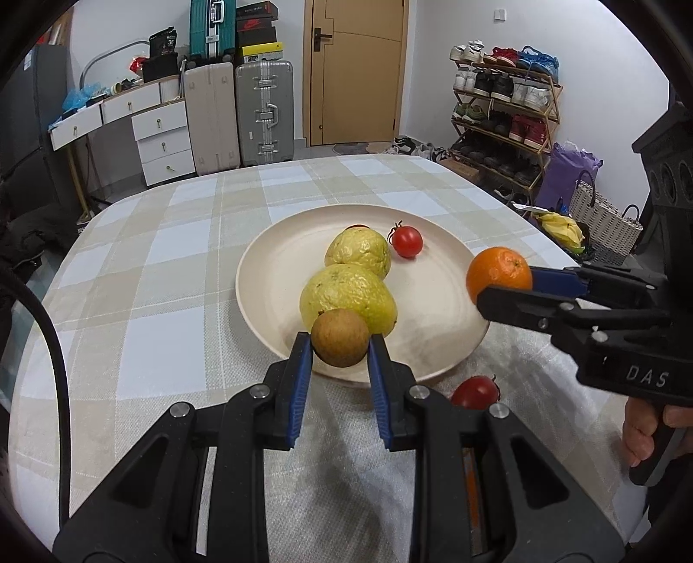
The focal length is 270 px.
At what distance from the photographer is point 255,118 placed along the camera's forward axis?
1.557 meters

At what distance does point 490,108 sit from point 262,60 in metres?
1.625

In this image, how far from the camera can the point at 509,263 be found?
126mm

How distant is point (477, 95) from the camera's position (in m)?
1.325

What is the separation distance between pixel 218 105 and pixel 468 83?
5.673ft

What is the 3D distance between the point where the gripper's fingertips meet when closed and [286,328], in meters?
0.091

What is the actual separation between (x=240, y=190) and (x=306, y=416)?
15.26 inches

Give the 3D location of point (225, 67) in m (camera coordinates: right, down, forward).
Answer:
(-0.739, -1.335, 1.233)

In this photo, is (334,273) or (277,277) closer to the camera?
(334,273)

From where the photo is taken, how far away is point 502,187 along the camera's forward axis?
1.554m

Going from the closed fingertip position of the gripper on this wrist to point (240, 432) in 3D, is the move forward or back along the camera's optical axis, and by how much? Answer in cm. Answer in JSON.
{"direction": "back", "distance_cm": 7.2}

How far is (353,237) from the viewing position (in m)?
0.215

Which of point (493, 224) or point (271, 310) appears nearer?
point (271, 310)

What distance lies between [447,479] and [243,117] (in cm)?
197.0

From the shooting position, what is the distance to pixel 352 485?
12.3 centimetres

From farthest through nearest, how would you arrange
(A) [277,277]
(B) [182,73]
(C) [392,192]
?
(B) [182,73], (C) [392,192], (A) [277,277]

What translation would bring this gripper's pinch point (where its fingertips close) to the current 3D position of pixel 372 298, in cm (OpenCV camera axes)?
(2.2, -1.7, 3.9)

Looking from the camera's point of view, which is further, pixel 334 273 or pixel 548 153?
pixel 548 153

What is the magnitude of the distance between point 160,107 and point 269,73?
2.542 feet

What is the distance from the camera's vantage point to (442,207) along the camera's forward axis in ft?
1.280

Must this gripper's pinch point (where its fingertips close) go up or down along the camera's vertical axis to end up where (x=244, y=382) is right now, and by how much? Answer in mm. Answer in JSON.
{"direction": "down", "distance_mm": 48}

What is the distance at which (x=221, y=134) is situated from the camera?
5.054ft

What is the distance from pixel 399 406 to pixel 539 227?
106.7 centimetres

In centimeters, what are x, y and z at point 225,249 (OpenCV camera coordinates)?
(-13.7, -2.7, 29.9)

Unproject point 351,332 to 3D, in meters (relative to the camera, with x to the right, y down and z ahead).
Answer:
(0.006, 0.028, 0.119)

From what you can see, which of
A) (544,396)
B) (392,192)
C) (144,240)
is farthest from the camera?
(392,192)

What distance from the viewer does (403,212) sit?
0.309 metres
